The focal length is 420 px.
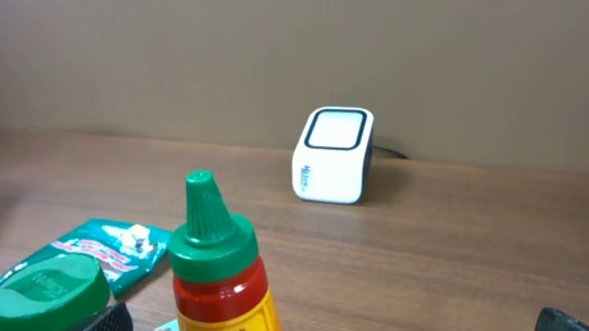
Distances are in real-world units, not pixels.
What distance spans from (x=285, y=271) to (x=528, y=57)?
1.341 feet

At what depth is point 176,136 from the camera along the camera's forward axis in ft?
2.571

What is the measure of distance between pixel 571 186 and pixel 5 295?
0.598 metres

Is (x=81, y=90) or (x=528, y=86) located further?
(x=81, y=90)

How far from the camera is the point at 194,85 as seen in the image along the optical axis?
28.46 inches

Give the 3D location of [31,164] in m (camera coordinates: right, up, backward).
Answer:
(-0.437, 0.001, -0.734)

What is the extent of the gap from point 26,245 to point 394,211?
0.427 meters

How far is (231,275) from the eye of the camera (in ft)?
0.610

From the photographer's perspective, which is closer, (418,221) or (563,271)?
(563,271)

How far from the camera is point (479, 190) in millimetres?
523

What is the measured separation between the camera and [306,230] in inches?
18.70

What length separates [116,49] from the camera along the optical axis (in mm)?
751

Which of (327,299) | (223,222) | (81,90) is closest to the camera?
(223,222)

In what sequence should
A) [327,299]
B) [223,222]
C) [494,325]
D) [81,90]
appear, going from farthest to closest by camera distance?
[81,90], [327,299], [494,325], [223,222]

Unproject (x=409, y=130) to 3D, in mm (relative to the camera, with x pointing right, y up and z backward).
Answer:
(175, 53, -616)

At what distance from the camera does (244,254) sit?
18.8 centimetres

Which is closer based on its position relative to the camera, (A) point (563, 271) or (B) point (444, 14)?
(A) point (563, 271)

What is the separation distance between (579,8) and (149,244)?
1.843ft

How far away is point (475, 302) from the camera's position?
0.345m

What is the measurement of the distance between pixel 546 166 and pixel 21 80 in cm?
95.9

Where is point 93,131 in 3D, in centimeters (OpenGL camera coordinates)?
(-39.4, 6.7, -85.7)

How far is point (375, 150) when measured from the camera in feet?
2.133

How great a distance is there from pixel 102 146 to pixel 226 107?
25.2 cm
